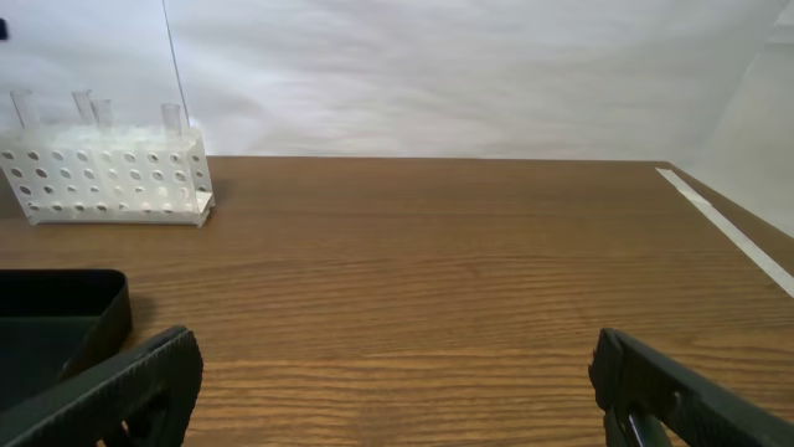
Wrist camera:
Is the gripper located right or left of the black rectangular tray at pixel (65, 306) in the camera view?
right

Vertically in the image, from the black rectangular tray at pixel (65, 306) to the white perforated plastic rack at pixel (94, 171): up or down?
up

Which horizontal direction, as seen in the wrist camera image, should the white perforated plastic rack at pixel (94, 171) be moved so it's aligned with the gripper?
right

